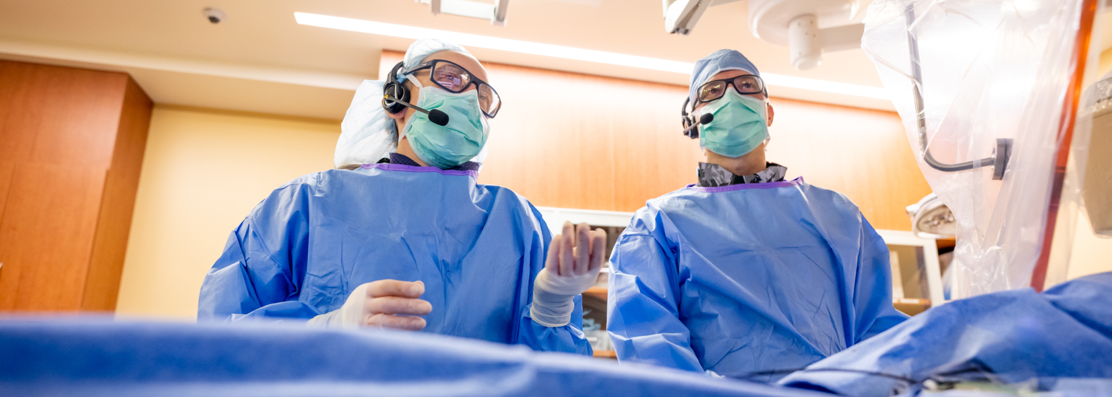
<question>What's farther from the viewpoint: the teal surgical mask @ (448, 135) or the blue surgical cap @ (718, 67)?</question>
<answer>blue surgical cap</answer>
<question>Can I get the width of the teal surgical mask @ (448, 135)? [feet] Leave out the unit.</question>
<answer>0.5</answer>
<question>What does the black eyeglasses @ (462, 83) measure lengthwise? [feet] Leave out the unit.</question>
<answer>0.6</answer>
